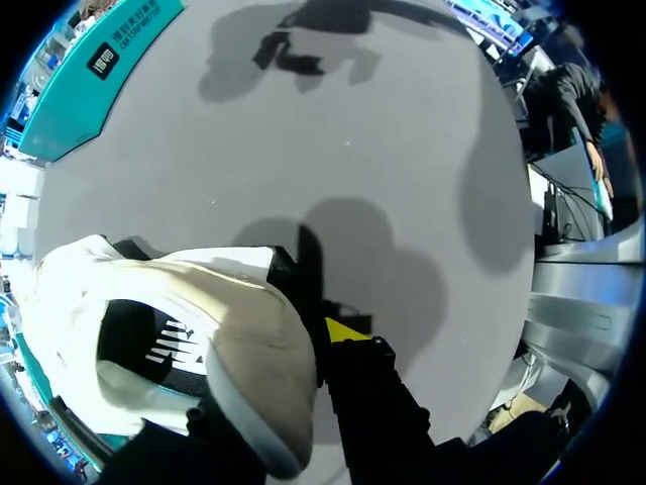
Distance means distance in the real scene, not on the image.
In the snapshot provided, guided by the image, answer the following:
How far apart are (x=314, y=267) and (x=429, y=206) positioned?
0.11 metres

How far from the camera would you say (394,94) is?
6.46 inches

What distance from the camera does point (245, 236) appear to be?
0.521ft

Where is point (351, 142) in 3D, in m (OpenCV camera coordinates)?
(0.029, -0.082, 0.162)

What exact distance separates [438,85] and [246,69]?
0.705ft

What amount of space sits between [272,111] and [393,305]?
19.5 centimetres

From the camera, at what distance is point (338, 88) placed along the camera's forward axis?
6.44 inches

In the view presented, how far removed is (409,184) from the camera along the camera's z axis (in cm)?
16.1

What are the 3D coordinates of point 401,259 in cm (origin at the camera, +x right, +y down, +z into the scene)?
(6.7, 1.3, 15.9)

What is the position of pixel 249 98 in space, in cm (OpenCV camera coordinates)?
(-6.3, -13.6, 16.3)

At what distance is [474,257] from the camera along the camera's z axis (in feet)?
0.53

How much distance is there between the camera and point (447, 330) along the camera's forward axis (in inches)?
6.20

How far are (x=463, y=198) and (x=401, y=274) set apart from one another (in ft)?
0.32

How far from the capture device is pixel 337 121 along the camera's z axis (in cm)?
16.2

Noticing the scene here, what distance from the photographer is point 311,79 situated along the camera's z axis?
0.537ft

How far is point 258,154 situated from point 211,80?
12.5cm

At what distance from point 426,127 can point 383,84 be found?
0.205 feet

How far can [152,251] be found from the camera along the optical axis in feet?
0.52
